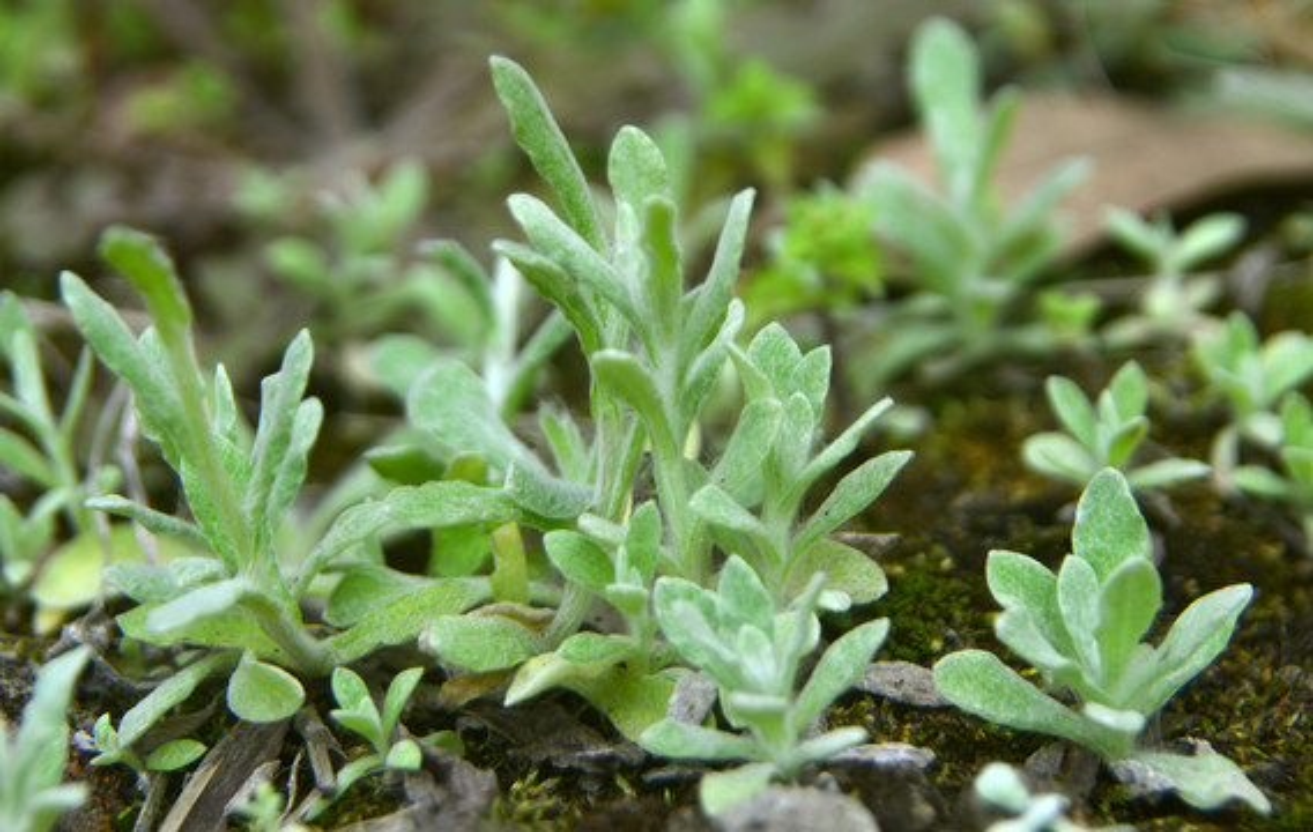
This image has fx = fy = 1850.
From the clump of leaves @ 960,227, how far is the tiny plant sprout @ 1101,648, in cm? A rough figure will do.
14 cm

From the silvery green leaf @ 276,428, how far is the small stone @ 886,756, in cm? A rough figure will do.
10 cm

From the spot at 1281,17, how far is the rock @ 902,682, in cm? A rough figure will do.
28 cm

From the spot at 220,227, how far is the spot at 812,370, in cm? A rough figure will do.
23 cm

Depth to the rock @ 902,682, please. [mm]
268 mm

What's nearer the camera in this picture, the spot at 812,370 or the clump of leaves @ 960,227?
the spot at 812,370

